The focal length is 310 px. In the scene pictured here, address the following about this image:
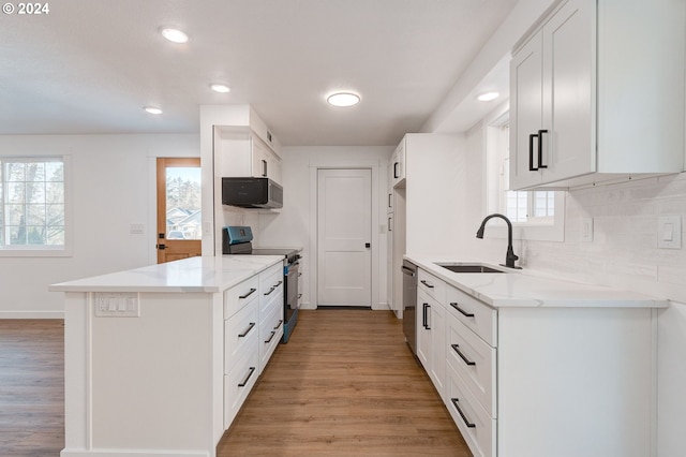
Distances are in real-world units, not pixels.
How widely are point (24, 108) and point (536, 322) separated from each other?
15.5 feet

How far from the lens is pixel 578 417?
4.02ft

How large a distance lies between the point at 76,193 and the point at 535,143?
16.7ft

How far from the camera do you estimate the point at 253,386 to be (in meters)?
2.34

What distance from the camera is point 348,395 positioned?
2.21 metres

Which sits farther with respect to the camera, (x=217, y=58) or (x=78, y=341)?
(x=217, y=58)

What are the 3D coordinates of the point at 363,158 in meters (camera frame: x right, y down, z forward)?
(0.30, -1.02, 4.57)

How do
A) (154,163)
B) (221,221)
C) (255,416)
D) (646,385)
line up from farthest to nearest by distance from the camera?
1. (154,163)
2. (221,221)
3. (255,416)
4. (646,385)

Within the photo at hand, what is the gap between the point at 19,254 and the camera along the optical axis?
4027mm

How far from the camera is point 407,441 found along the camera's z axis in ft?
5.73

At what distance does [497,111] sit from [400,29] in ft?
3.79

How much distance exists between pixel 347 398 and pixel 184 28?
2.56 meters

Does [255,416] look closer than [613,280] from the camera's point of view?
No

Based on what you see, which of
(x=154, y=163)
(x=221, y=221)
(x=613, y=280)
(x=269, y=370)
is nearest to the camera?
(x=613, y=280)

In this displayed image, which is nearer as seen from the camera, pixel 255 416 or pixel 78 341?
pixel 78 341

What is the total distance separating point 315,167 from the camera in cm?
458

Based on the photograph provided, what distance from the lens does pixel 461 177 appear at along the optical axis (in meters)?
3.25

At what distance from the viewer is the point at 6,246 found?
13.5ft

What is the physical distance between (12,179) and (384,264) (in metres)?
5.12

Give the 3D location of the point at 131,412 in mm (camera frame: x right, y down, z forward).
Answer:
(-1025, 890, 1516)

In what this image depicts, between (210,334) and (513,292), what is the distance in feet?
4.64

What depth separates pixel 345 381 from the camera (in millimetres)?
2406

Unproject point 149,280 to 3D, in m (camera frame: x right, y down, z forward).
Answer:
(-1.02, 0.27, 1.65)
